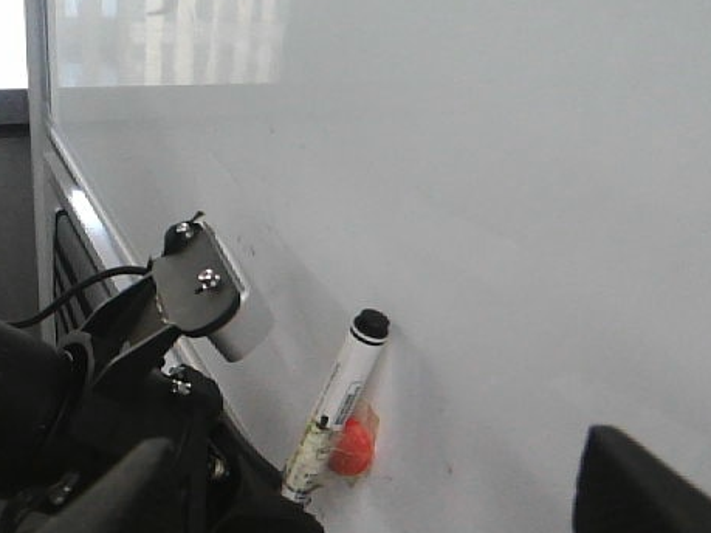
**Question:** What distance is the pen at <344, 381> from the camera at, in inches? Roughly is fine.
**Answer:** Looks like 13 inches.

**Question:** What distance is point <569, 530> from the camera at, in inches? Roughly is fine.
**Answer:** Looks like 9 inches.

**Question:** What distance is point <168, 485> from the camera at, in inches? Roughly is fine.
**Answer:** Looks like 4 inches.

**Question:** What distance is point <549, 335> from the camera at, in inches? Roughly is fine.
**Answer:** Looks like 9 inches.

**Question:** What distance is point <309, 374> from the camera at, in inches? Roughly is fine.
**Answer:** Looks like 15 inches.

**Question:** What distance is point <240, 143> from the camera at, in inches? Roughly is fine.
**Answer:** Looks like 16 inches.

